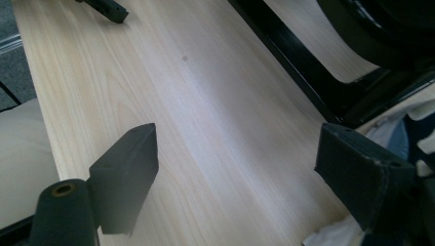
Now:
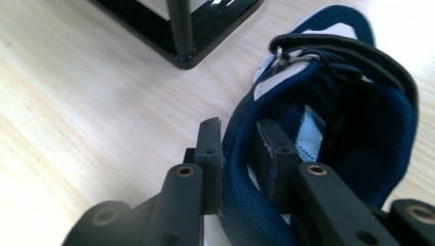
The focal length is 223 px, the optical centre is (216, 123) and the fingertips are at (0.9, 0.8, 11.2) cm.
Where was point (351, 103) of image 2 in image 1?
out of view
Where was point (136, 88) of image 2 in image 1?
[291, 137]
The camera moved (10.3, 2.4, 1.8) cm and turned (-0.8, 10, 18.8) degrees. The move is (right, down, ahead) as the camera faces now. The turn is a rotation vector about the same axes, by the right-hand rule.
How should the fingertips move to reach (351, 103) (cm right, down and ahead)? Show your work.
Match in image 1: out of view, so can't triangulate
Depth by eye ≈ 10.2 cm
Right of the camera = (x - centre x) * depth / focal length = (351 - 216) * 10.2 / 223 = 6.2 cm
Down from the camera = (y - centre y) * depth / focal length = (103 - 123) * 10.2 / 223 = -0.9 cm
Offset = (right, down, depth) - fingertips = (6.2, -0.9, 10.2) - (0.9, 0.8, 11.2) = (5.3, -1.7, -1.0) cm
If I closed now, would that point be between the fingertips? no
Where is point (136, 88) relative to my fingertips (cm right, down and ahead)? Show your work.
Match in image 1: (291, 137)
Lens distortion: small
With the camera's turn undone = (291, 137) rotated by (0.8, -10, -18.8) degrees = (250, 116)
Parallax in x = 250 - 136 = 114 px
Pixels from centre = 250 - 216 = 34 px
Depth = (focal length * move right - pixels from centre * move ahead) / parallax = (223 * 10.3 - 34 * 1.8) / 114 = (2296.9 - 61.2) / 114 = 2235.7 / 114 = 19.6 cm
Right of the camera = (x - centre x) * depth / focal length = (136 - 216) * 19.6 / 223 = -7.0 cm
Down from the camera = (y - centre y) * depth / focal length = (88 - 123) * 19.6 / 223 = -3.1 cm
Offset = (right, down, depth) - fingertips = (-7.0, -3.1, 19.6) - (0.9, 0.8, 11.2) = (-7.9, -3.9, 8.4) cm
If I closed now, would that point be between the fingertips? no
